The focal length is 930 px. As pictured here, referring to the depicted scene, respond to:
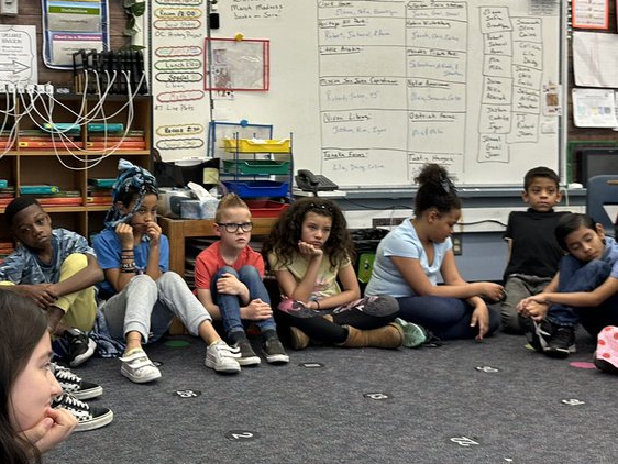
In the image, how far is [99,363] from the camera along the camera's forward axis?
3.90 metres

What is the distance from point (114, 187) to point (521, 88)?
3006mm

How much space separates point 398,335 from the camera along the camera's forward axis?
4336 millimetres

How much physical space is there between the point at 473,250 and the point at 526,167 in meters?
0.68

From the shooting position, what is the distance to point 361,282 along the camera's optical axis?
524 cm

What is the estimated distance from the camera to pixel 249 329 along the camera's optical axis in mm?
4358

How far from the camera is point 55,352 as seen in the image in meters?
3.82

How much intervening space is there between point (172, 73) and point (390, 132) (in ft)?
4.87

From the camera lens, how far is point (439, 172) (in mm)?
4916

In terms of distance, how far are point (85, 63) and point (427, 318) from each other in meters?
2.30

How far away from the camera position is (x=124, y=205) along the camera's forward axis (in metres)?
4.29

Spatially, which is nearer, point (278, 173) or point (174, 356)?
point (174, 356)

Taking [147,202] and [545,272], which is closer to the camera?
[147,202]

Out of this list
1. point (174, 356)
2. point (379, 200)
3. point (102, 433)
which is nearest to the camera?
point (102, 433)

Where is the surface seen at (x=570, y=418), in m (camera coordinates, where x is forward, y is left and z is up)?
(3.19, -0.85, -0.61)

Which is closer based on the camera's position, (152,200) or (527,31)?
(152,200)

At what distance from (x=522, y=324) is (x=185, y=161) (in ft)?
6.79

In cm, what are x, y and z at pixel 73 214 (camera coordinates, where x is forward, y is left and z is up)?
(511, 132, 9)

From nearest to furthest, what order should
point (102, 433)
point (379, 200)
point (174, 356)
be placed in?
point (102, 433)
point (174, 356)
point (379, 200)

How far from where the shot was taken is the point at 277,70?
5.66 metres

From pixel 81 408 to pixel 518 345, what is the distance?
7.32 ft

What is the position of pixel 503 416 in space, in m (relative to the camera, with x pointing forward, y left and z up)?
(3.20, -0.63, -0.60)

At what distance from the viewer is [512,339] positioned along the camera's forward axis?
4.61 m
